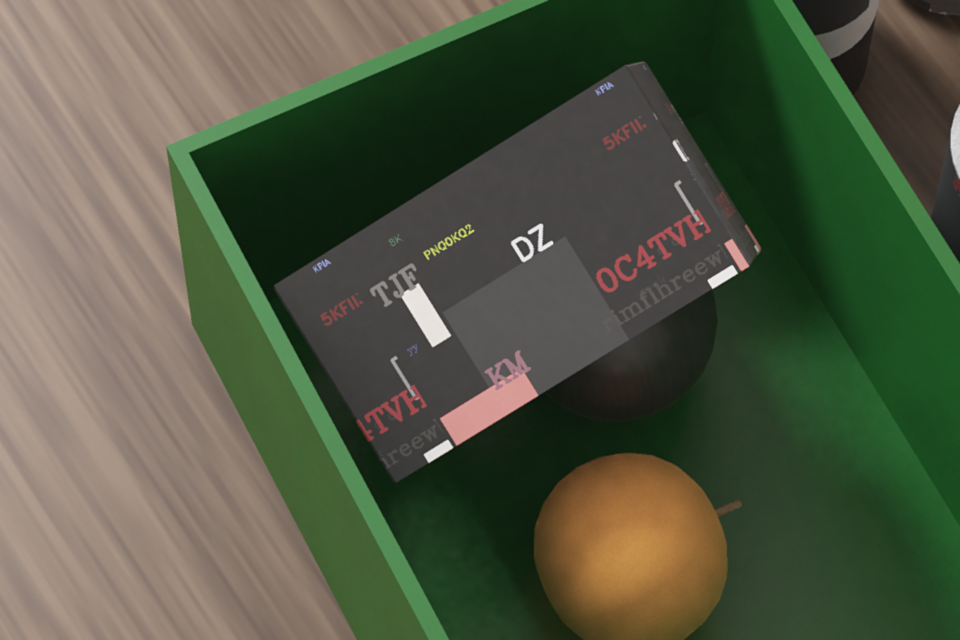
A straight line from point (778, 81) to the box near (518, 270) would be 5.3 inches long.
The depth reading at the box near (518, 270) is 44.1 inches.
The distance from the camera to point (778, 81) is 47.4 inches.
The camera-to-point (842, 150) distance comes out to 46.1 inches.
